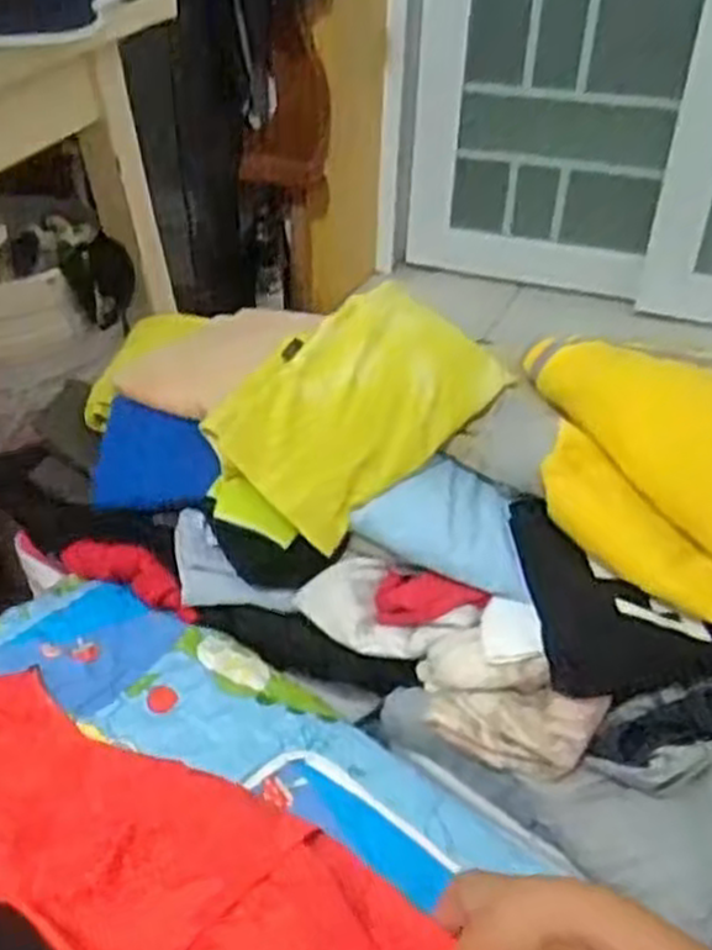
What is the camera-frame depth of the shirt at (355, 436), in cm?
76.8
